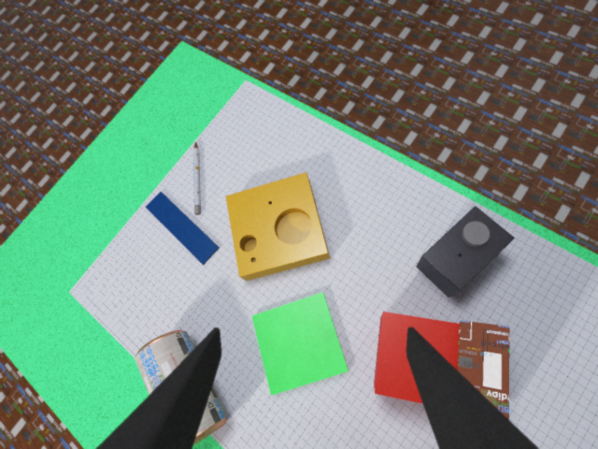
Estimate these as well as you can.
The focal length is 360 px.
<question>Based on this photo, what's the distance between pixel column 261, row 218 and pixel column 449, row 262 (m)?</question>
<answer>roughly 0.24 m</answer>
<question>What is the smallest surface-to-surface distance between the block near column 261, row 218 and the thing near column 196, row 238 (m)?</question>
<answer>roughly 0.03 m</answer>
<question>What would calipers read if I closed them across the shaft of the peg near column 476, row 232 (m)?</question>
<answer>roughly 0.03 m</answer>
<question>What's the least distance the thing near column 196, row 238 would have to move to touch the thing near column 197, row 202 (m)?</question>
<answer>roughly 0.01 m</answer>
